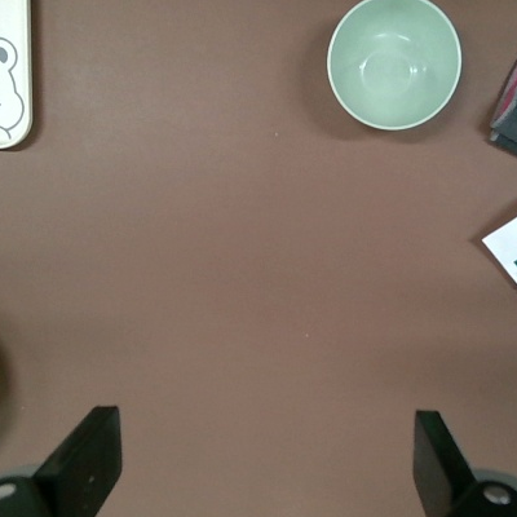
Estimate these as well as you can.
In my own camera frame, to point at the green bowl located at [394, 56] I have to go up.
The lateral move that lines the hand up with the green bowl is 103 millimetres to the right.
To be level with the green bowl, the gripper must still advance 350 millimetres.
